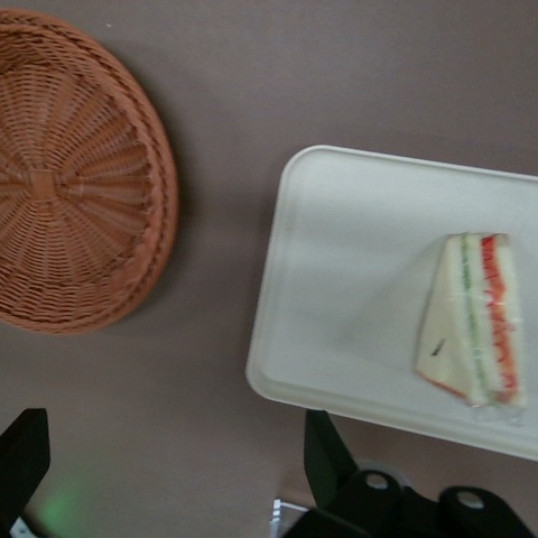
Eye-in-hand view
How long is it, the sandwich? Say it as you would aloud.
Fourteen centimetres.

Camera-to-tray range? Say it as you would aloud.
Forty-two centimetres.

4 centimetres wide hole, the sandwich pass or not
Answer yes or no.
No.

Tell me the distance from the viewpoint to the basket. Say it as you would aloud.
Forty-three centimetres.

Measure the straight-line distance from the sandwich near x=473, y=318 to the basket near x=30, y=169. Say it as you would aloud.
Forty-two centimetres.

